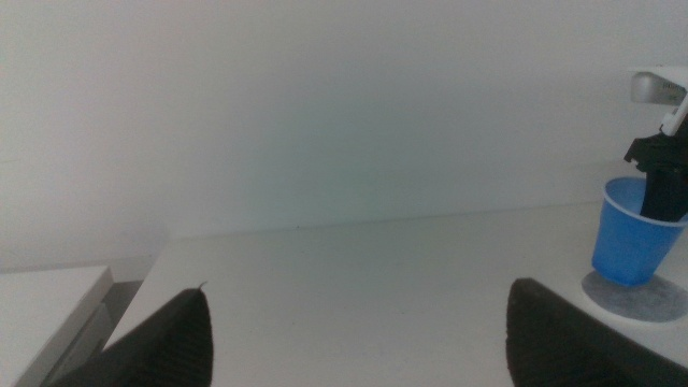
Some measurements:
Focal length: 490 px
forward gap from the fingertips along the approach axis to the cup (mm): 274
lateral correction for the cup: right
